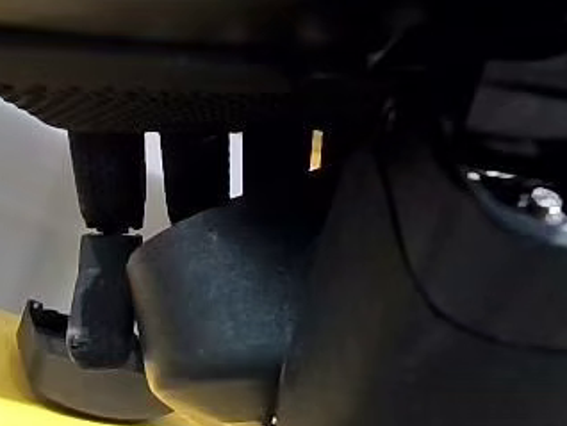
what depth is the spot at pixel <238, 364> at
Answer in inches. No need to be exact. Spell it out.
four inches

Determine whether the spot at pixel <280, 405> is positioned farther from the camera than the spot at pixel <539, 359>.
yes

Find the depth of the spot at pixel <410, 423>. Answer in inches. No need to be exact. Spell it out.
three inches

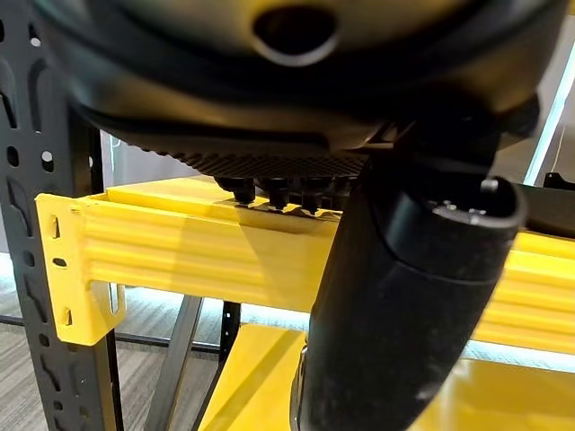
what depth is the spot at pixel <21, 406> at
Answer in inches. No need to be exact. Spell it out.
twenty-four inches

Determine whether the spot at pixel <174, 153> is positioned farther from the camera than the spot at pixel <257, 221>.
no

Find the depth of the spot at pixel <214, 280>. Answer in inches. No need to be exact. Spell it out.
six inches

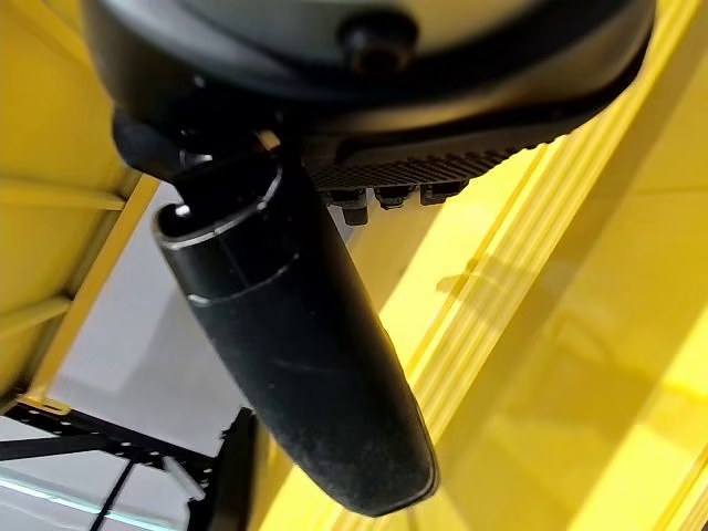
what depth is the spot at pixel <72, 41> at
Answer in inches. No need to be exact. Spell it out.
eleven inches

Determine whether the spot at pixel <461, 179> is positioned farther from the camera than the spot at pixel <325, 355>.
yes

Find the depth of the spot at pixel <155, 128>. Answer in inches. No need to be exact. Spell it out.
two inches

